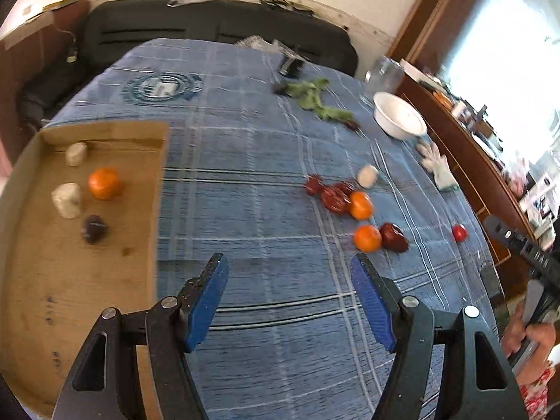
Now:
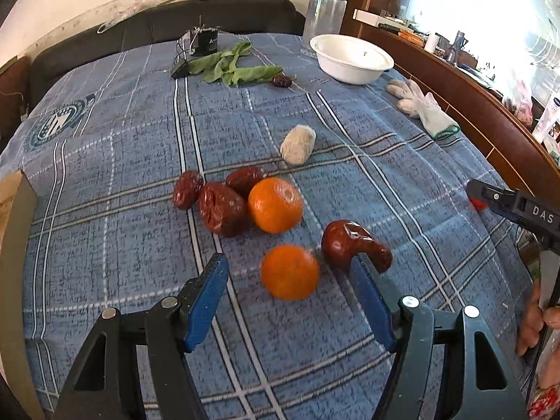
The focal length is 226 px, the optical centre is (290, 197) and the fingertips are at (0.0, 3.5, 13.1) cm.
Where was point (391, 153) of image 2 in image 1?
[412, 193]
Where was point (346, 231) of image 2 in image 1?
[393, 229]
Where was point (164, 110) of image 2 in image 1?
[282, 123]
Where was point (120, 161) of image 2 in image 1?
[258, 150]
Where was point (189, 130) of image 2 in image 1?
[305, 145]
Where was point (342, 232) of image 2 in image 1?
[391, 228]
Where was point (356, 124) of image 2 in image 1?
[395, 170]
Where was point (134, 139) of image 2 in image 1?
[267, 138]
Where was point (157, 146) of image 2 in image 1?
[286, 150]
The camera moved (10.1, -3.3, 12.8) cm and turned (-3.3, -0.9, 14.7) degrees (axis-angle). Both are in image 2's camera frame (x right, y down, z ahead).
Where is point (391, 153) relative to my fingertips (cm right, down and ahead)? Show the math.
In image 1: (412, 193)
Lens distortion: too large to triangulate
Depth ≈ 22.4 cm
Right of the camera ≈ 11.0 cm
Down from the camera ≈ -4.8 cm
From the fingertips = (right, down, depth) − fingertips = (11.0, -4.8, 22.4) − (0.0, 3.5, 13.1) = (11.0, -8.3, 9.3) cm
Would closing now pinch that exact spot? no
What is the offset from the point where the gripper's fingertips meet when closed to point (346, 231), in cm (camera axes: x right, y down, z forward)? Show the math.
In image 1: (393, 229)
Lens distortion: too large to triangulate
Depth ≈ 13.0 cm
Right of the camera = (x − centre x) × depth / focal length = (346 − 290) × 13.0 / 226 = 3.2 cm
Down from the camera = (y − centre y) × depth / focal length = (231 − 197) × 13.0 / 226 = 2.0 cm
From the fingertips = (right, down, depth) − fingertips = (3.2, 2.0, 13.0) − (0.0, 3.5, 13.1) = (3.2, -1.5, -0.1) cm
Would closing now pinch that exact spot? maybe
